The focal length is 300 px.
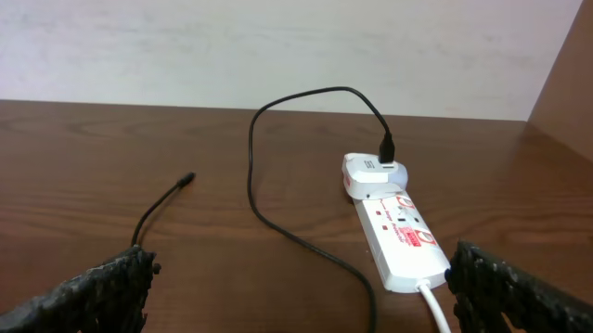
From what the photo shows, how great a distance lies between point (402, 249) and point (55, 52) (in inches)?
25.40

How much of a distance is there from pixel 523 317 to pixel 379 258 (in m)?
0.239

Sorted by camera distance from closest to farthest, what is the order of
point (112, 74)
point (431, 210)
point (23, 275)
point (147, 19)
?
point (23, 275)
point (431, 210)
point (147, 19)
point (112, 74)

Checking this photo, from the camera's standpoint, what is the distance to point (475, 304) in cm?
7.9

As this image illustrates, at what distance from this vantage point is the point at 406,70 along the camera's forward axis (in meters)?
0.578

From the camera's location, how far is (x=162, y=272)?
276 millimetres

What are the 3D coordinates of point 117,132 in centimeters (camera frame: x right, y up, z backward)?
(-29.8, 5.7, -49.5)

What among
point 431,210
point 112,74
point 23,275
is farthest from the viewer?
point 112,74

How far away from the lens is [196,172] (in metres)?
0.411

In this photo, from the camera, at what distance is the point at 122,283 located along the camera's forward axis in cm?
8.0

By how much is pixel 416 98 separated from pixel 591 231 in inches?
13.63

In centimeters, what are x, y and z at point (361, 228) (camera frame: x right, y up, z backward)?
(7.3, -7.0, -34.0)

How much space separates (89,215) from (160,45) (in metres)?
0.335

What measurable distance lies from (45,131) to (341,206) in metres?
0.494

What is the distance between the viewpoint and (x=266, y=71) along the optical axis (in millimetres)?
564

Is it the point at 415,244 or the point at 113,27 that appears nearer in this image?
the point at 415,244

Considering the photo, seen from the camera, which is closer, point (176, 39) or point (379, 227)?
point (379, 227)

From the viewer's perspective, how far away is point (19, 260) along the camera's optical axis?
0.278 m

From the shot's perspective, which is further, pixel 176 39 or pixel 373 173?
pixel 176 39

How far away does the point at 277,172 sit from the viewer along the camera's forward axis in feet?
1.389

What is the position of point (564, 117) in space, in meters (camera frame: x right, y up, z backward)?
(0.507, 0.093, -0.569)

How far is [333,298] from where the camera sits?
0.263 metres

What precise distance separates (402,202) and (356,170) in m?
0.063
